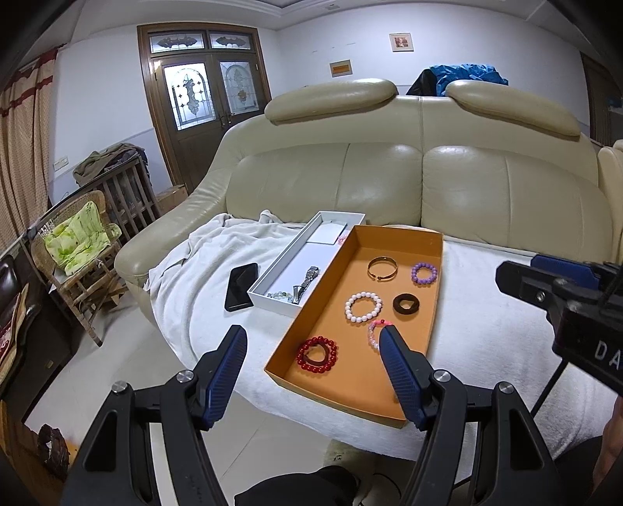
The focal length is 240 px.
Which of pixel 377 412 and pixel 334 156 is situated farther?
pixel 334 156

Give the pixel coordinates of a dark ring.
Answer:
(406, 304)

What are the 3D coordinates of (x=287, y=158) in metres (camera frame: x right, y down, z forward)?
(-0.085, -0.384, 0.784)

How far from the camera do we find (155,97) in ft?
5.896

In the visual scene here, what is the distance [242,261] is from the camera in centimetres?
60.5

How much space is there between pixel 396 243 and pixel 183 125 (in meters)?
3.069

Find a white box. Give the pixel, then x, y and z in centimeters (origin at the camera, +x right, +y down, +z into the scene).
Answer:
(280, 269), at (-6.8, 0.4, 53.2)

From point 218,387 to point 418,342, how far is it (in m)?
0.333

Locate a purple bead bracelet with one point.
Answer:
[425,273]

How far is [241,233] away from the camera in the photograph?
697 mm

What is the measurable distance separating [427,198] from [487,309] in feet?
1.167

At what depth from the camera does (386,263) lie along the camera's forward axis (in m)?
0.484

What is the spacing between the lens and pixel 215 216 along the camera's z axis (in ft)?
2.815

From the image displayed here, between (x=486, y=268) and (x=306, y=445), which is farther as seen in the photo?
(x=306, y=445)

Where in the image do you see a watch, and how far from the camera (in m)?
(308, 280), 0.488 m

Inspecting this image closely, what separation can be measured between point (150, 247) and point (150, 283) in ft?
0.497

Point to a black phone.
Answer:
(241, 286)

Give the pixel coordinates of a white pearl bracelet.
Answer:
(363, 308)

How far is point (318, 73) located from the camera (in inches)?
128.75

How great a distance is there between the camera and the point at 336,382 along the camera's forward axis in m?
0.319

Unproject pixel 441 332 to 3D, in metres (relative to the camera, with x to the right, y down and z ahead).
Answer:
(0.209, 0.104, 0.334)

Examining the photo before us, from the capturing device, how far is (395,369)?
0.305 feet

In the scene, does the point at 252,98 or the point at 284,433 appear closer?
the point at 284,433
